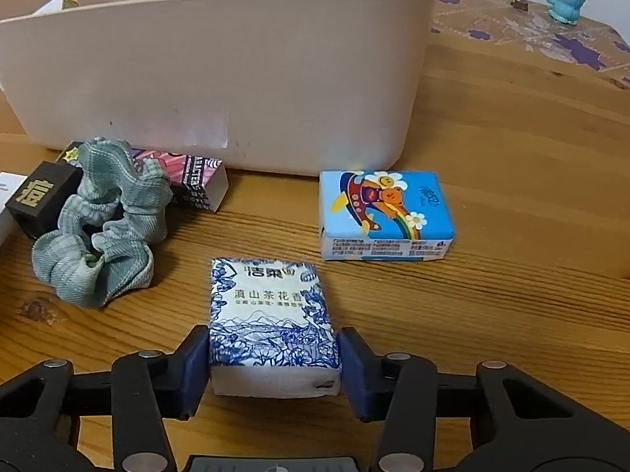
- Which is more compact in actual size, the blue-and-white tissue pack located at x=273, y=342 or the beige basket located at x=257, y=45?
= blue-and-white tissue pack
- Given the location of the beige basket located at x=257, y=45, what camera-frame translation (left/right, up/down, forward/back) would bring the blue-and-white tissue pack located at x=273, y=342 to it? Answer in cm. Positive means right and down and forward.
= -0.8, -11.7, +4.5
